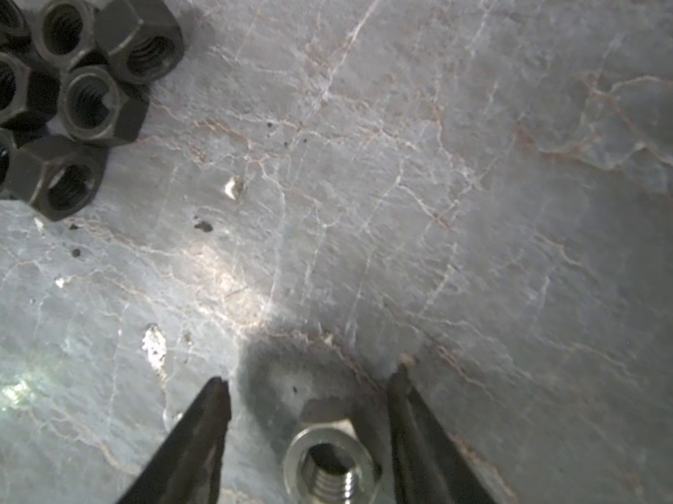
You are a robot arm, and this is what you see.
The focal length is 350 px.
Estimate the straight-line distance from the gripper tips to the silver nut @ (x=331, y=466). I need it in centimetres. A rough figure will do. I estimate 2 centimetres.
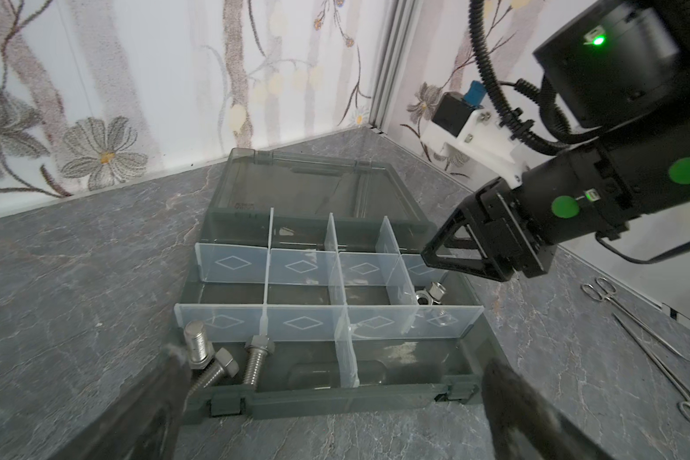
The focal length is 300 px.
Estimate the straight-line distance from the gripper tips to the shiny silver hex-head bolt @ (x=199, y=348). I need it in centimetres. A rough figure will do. I estimate 19 centimetres.
